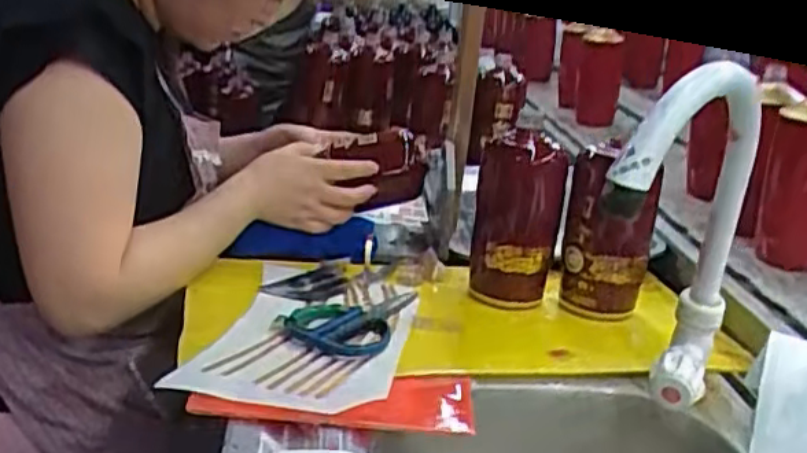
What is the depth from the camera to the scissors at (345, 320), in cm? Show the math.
Edge pixels: (275, 321), (414, 301)
Physical size across the line of sight ≈ 12.9 cm
Size in the image = √((414 - 275)² + (321 - 301)²) = 140 px
Focal length ≈ 800 px
Distance from the camera = focal length · physical size / size in the image = 800 · 12.9 / 140 = 73.7 cm
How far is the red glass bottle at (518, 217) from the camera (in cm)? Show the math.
Edge pixels: (528, 128), (502, 307)
Physical size across the line of sight ≈ 18.6 cm
Size in the image = √((528 - 502)² + (307 - 128)²) = 181 px
Distance from the camera = focal length · physical size / size in the image = 800 · 18.6 / 181 = 82.2 cm
